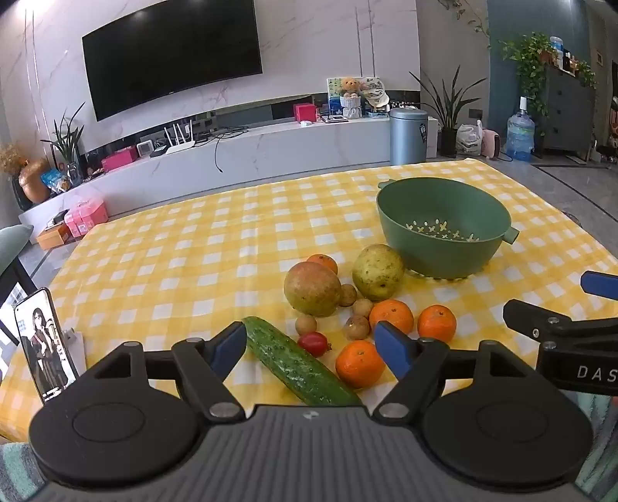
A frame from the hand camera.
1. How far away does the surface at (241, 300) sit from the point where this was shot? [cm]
36.3cm.
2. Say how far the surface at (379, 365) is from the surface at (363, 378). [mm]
18mm.
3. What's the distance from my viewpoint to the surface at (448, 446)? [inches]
1.8in.
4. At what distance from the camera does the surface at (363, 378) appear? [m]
0.239m.
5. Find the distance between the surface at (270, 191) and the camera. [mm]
630mm.
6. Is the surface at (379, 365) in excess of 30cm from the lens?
No.
